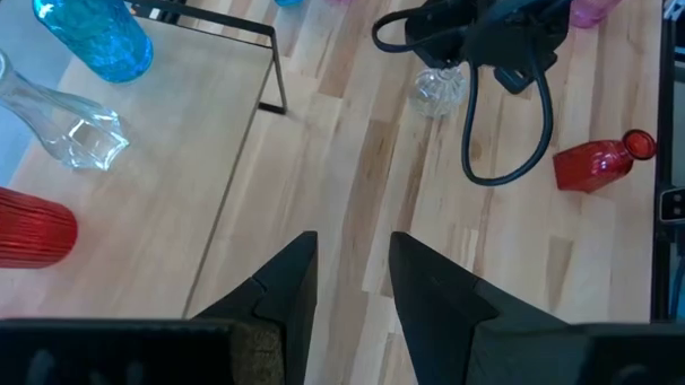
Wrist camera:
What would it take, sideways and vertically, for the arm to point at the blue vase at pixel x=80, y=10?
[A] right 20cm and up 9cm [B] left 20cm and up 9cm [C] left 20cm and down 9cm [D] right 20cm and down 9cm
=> [B]
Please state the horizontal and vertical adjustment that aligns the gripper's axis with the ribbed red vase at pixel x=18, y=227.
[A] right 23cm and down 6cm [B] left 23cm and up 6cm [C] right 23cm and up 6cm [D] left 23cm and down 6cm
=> [D]
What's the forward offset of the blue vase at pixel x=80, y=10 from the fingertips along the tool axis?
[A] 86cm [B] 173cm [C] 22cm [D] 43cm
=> [C]
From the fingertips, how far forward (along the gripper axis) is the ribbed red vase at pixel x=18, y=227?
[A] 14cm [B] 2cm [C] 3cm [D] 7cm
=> [A]
